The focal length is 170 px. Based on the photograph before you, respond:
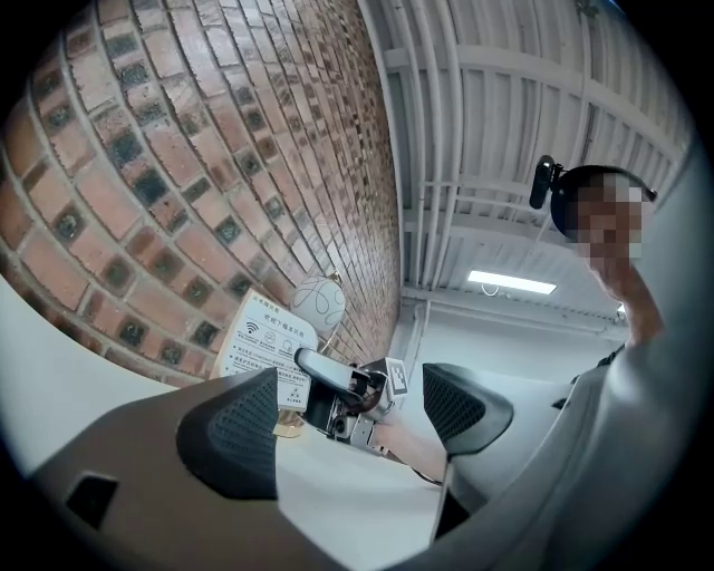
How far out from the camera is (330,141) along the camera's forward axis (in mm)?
480

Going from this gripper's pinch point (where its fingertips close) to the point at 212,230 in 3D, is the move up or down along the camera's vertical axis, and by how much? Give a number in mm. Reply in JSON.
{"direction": "up", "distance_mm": 142}

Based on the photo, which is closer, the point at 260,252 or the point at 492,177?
the point at 260,252

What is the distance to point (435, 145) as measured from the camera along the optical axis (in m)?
1.056

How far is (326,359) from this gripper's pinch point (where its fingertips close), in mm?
113

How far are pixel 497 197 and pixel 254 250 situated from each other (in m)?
2.325

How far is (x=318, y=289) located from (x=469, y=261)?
9.023ft

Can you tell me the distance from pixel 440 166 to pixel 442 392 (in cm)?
165.6

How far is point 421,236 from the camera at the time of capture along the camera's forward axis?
1.861 meters

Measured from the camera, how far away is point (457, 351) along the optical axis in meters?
2.483

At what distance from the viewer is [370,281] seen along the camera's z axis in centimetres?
113.2

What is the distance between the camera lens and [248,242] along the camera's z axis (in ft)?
1.043

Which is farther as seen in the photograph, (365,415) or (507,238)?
(507,238)

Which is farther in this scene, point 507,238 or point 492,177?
point 507,238

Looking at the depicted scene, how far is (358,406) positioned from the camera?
205mm

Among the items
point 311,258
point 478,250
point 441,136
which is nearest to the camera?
point 311,258

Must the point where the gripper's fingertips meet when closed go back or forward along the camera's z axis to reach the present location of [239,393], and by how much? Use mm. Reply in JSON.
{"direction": "back", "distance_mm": 59}

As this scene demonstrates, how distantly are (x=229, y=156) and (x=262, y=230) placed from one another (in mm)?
168

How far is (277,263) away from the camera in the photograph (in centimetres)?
40.2

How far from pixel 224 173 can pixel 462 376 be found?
412 mm

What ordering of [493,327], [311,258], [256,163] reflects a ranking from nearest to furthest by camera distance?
1. [256,163]
2. [311,258]
3. [493,327]

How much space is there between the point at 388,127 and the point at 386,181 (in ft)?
1.446

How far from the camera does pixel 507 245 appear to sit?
1.815 m

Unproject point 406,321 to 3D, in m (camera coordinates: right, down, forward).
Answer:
(1.062, 0.822, 3.146)

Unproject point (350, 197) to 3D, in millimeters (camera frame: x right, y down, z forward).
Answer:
(-5, -352, 681)

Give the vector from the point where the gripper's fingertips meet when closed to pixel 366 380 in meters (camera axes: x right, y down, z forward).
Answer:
(0.013, 0.092, 0.110)

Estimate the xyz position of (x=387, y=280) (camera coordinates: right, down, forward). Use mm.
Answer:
(350, 7, 1641)
